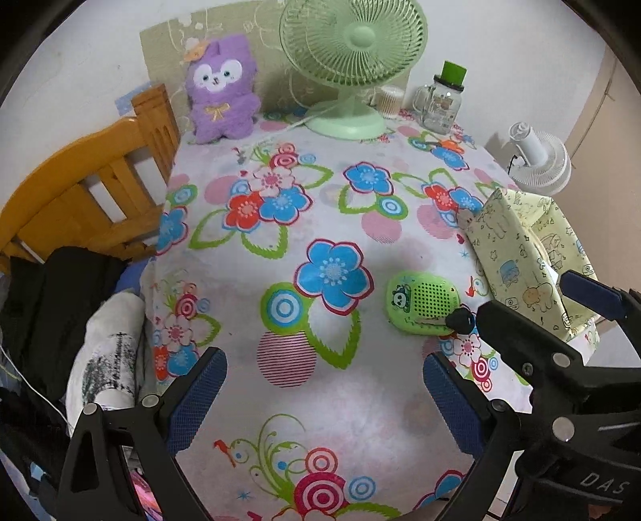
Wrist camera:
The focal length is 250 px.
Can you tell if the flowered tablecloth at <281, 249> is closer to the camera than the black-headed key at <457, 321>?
no
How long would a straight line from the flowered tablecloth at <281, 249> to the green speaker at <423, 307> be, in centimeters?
about 17.8 centimeters
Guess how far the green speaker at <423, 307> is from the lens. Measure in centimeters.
about 25.3 centimeters
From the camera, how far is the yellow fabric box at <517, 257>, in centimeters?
about 21.8 centimeters
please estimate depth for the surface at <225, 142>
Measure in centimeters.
about 42.3 centimeters
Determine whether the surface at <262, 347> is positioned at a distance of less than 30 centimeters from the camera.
yes
